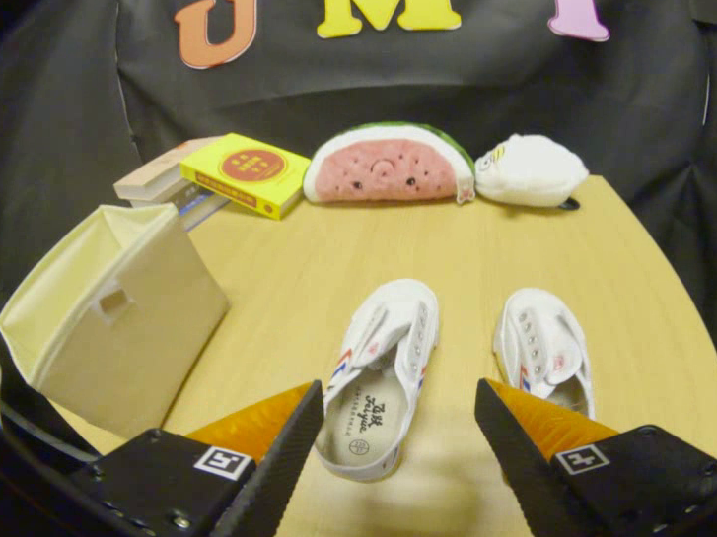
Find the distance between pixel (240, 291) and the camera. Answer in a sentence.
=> From where the picture was taken, pixel (240, 291) is about 16.8 in away.
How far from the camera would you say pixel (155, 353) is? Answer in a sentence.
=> The distance between the lens and pixel (155, 353) is 10.6 in.
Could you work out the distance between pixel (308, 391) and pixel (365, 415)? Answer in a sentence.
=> The Euclidean distance from pixel (308, 391) to pixel (365, 415) measures 5.3 in.
